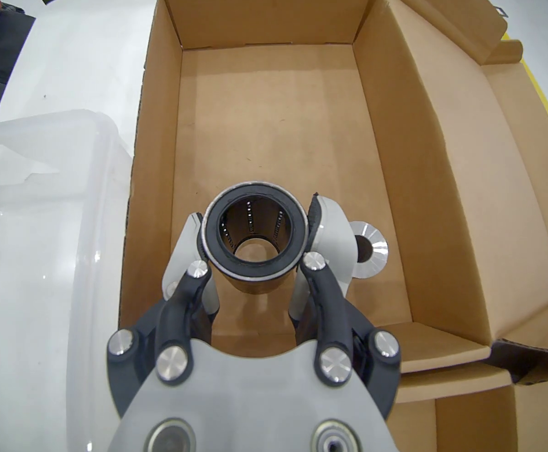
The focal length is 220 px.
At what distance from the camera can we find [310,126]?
22.0 cm

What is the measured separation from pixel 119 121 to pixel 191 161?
3.95 inches

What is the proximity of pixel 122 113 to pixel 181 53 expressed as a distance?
0.10 metres

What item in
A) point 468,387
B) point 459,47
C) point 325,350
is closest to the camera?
point 325,350

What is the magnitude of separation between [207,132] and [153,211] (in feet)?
0.34

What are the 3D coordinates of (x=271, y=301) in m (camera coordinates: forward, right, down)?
(0.185, -0.003, 0.063)

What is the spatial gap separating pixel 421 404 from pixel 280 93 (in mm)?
314

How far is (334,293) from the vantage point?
79 mm

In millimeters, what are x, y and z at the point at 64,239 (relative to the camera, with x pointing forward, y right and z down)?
(189, -197, 13)

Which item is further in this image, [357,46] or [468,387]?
[357,46]

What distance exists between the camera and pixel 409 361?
0.395ft

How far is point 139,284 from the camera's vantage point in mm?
133

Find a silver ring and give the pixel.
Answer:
(373, 249)

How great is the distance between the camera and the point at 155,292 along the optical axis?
0.508 feet

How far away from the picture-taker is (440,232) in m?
0.16

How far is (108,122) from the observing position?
0.11 meters

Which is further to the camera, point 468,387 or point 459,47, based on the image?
point 459,47

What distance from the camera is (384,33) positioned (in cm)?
18.9
